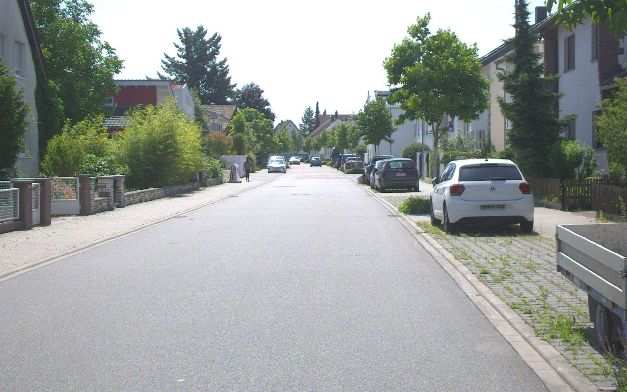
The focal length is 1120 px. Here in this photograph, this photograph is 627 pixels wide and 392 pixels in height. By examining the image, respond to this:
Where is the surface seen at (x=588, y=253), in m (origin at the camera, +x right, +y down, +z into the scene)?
(2.22, 0.49, 8.96)

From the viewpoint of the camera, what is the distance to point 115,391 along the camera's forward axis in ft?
24.4

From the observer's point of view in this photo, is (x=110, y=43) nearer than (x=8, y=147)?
No

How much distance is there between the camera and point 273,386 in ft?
25.0

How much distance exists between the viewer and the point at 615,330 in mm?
8603

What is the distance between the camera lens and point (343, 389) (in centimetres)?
757

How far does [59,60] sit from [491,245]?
32059mm

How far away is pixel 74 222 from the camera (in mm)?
25987

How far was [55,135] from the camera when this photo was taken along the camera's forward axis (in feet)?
142

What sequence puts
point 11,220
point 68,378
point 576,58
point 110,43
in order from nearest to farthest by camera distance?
point 68,378, point 11,220, point 576,58, point 110,43

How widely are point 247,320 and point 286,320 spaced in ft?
1.21

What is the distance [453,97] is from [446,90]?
171 cm

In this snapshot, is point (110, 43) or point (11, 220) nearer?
point (11, 220)

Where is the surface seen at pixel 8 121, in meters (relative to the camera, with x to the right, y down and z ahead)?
(-8.29, -1.91, 30.64)

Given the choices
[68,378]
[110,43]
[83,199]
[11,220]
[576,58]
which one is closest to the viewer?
[68,378]

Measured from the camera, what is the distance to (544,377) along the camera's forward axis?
26.6 feet

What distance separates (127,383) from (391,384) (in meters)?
1.82

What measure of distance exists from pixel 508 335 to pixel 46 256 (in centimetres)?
959

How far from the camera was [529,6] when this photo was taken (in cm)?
3408

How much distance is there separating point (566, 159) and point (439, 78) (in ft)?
16.7

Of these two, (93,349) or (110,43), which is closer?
(93,349)

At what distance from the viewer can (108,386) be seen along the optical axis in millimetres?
7570

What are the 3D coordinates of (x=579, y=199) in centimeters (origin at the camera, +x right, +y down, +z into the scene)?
(705, 20, 2944)
